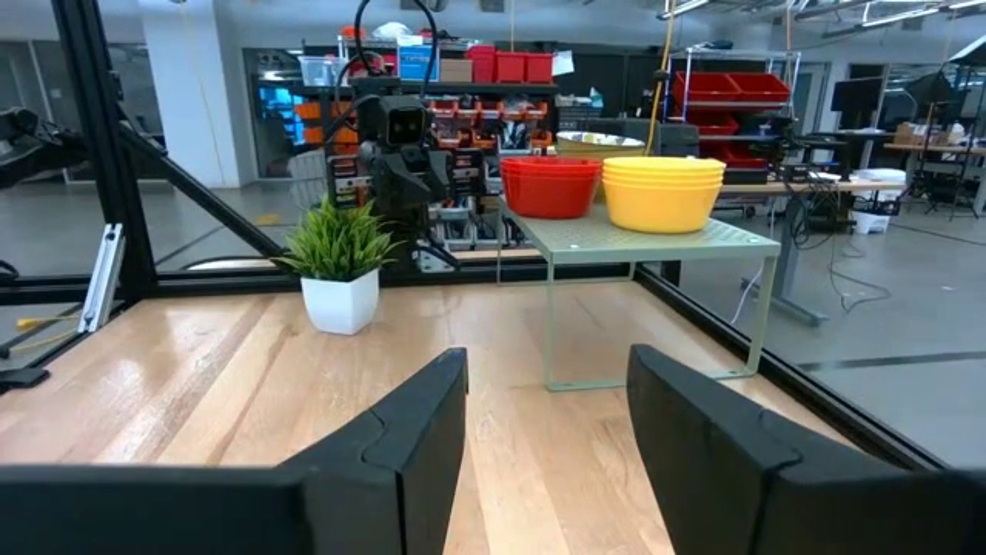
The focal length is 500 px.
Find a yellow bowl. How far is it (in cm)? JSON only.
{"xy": [649, 208], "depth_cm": 47.8}
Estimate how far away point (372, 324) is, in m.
0.616
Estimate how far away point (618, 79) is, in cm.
420.7
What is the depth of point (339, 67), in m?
2.628
